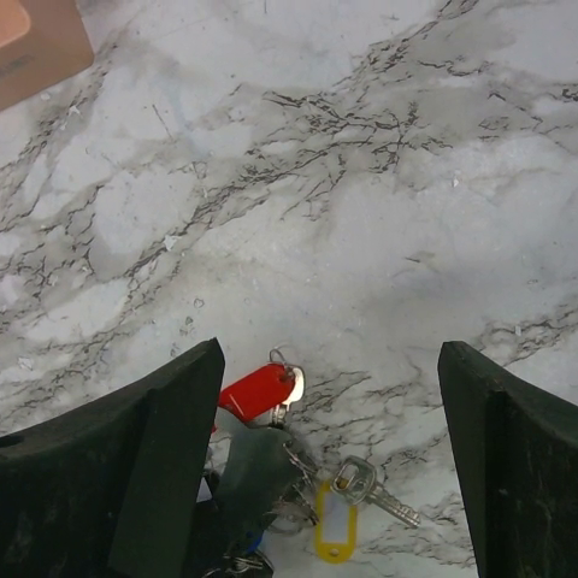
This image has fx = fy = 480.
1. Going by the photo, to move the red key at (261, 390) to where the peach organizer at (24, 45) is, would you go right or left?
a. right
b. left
b
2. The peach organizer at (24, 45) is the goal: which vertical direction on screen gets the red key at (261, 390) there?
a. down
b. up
b
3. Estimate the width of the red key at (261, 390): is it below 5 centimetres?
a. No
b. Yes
b
